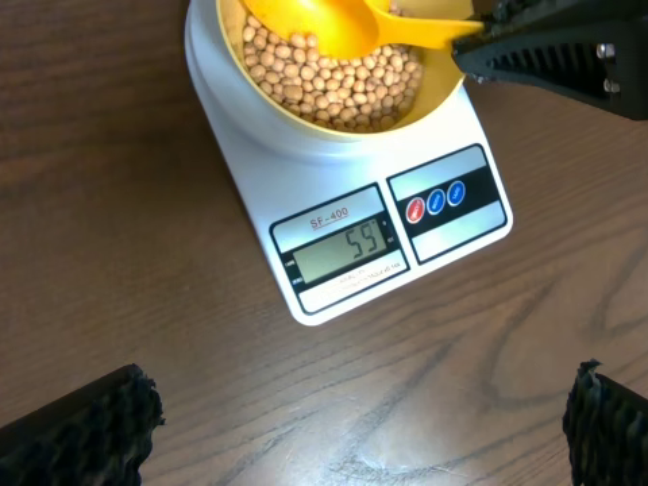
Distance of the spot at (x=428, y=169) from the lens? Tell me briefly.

Roughly 258 mm.

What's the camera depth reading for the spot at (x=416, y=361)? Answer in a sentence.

It's roughly 267 mm from the lens.

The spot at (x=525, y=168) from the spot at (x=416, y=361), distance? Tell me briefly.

Straight line: 152 mm.

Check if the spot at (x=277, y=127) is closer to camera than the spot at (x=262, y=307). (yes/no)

Yes.

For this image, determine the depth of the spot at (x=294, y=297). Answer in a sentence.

It's roughly 244 mm from the lens.

